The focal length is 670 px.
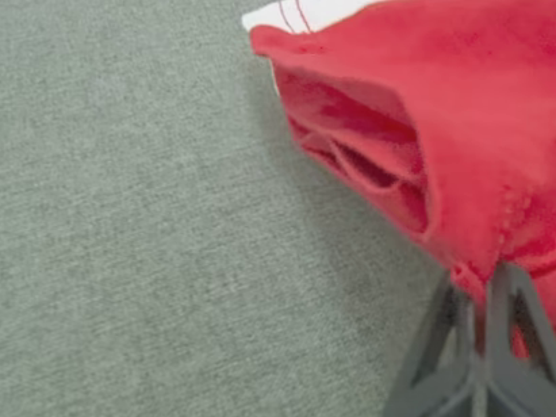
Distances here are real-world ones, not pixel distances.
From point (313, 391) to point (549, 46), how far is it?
98 mm

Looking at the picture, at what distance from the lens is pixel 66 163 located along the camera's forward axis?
197mm

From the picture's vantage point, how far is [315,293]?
0.155 meters

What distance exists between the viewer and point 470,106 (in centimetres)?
13.9

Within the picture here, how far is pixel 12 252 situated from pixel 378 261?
0.086 m

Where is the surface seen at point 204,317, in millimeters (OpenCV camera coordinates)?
(-15, 24, 156)

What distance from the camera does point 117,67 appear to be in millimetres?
226

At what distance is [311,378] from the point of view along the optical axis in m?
0.141

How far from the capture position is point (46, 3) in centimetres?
26.7

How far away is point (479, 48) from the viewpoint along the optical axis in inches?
6.18

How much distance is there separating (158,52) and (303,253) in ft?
0.326

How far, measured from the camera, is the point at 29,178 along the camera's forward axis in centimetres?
19.4

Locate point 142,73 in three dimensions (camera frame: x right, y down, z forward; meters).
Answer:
(-0.040, -0.041, 0.222)

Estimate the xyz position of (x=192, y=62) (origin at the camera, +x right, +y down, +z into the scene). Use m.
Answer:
(-0.025, -0.045, 0.222)

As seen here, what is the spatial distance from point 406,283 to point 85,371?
0.070m

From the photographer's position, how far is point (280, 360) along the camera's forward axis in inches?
5.72
